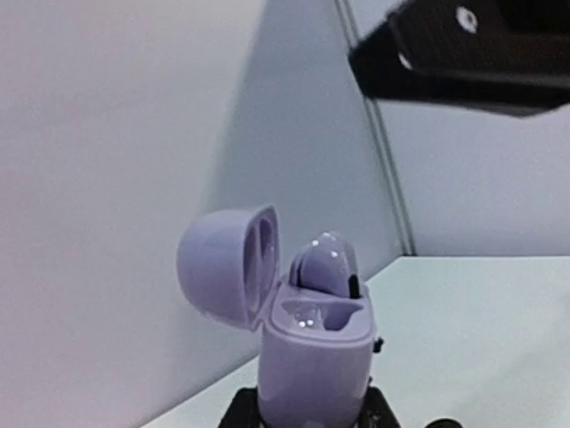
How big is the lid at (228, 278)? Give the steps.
Actual size ≈ 2.1 cm
Opposite edges: (228, 211), (228, 323)
Apparent size = 323 - 211 = 112 px
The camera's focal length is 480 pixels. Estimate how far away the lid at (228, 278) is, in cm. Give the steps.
Distance from the camera = focal length · actual size / apparent size = 480 · 2.1 / 112 = 9.0 cm
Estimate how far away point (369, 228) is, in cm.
106.3
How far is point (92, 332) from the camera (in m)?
0.62
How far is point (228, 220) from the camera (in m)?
0.09
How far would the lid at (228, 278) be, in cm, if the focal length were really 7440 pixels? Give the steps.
Distance from the camera = focal length · actual size / apparent size = 7440 · 2.1 / 112 = 139.5 cm
